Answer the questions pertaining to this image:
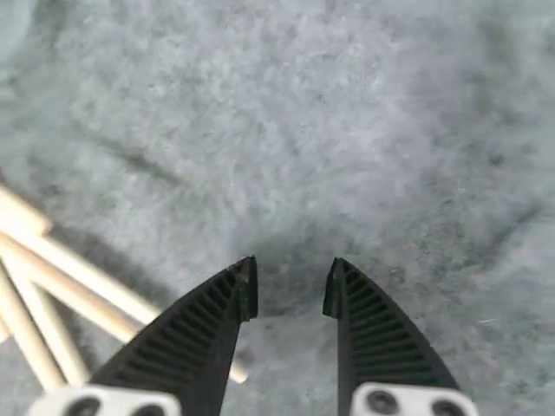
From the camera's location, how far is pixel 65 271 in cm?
12.1

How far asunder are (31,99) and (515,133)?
157 mm

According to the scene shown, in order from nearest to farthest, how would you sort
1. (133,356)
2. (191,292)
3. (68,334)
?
(133,356) < (191,292) < (68,334)

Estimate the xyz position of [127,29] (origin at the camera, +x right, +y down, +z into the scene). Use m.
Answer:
(-0.049, -0.056, 0.122)

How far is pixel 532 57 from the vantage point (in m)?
0.13

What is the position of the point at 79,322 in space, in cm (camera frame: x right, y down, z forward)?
(-6.6, 3.7, 12.6)

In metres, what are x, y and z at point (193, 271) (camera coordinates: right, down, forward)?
(-0.030, 0.021, 0.128)

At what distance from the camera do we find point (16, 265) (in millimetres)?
118

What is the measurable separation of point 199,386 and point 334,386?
6.8 centimetres

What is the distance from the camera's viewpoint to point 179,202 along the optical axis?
126mm

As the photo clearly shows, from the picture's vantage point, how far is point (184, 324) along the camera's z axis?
0.09 metres

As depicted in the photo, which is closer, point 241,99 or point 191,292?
point 191,292

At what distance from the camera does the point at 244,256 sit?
5.09 inches

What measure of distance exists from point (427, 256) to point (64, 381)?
124mm

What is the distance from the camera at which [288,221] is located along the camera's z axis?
5.11 inches

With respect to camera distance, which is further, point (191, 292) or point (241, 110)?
point (241, 110)

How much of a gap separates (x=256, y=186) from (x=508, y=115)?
89mm

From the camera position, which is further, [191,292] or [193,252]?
[193,252]

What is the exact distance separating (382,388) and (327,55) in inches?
3.91

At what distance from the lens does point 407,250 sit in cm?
13.4

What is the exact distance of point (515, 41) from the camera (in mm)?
132

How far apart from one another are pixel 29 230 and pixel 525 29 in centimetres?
17.2

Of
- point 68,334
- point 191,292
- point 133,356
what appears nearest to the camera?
point 133,356
